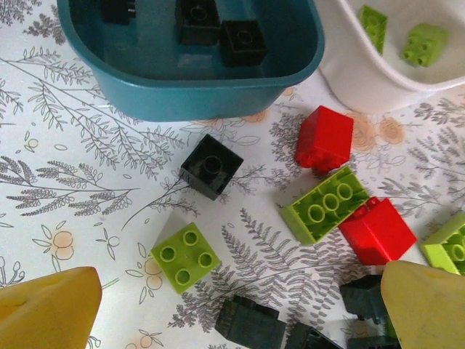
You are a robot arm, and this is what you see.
If I drag the red lego at 376,232 straight toward the lime green lego at 184,256, which way does it move in the image, left or right?
A. left
B. right
Answer: A
A person facing toward the camera: which side of the red lego at 376,232 is the lime green lego at 184,256 on for them, left or right?
A. left
B. right
Answer: B
